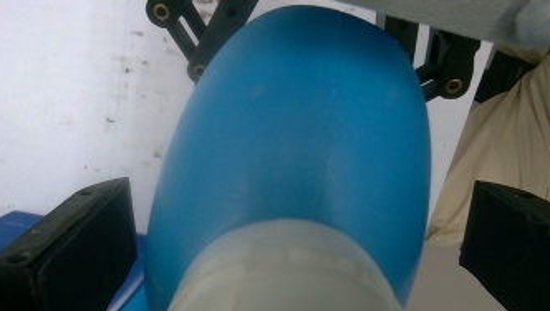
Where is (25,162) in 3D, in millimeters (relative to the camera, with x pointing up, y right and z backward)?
(-7, -228, -319)

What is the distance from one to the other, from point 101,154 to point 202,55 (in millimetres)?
234

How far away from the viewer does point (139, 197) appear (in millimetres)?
329

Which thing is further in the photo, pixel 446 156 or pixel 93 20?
pixel 446 156

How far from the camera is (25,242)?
0.064 metres

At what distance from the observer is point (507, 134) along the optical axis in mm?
519

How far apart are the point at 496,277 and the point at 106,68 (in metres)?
0.311

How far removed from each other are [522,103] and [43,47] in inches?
23.30

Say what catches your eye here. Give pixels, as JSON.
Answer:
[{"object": "pale translucent cap", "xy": [284, 300]}]

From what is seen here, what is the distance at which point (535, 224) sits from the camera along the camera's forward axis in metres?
0.068

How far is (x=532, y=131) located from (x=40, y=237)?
23.59 inches

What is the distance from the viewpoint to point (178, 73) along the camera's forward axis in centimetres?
30.5

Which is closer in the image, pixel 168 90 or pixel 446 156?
pixel 168 90

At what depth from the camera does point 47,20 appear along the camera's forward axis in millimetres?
293

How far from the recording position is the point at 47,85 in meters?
0.304

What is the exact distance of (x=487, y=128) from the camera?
0.533 metres

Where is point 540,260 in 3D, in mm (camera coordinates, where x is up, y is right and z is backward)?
(-20, 49, -67)
